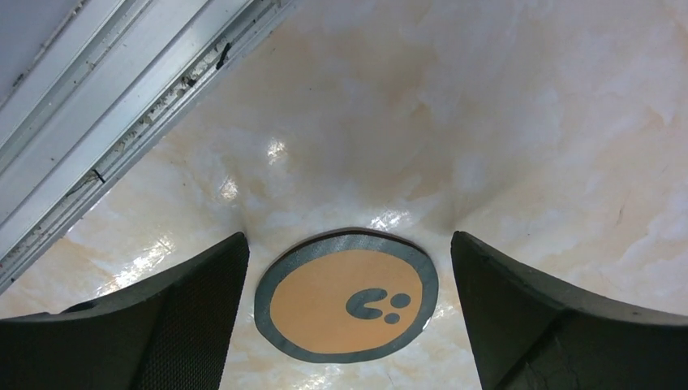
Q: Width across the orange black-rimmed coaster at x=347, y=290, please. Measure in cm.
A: Looks like 8.7 centimeters.
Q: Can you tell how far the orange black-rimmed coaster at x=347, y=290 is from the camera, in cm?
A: Around 16.7 centimeters.
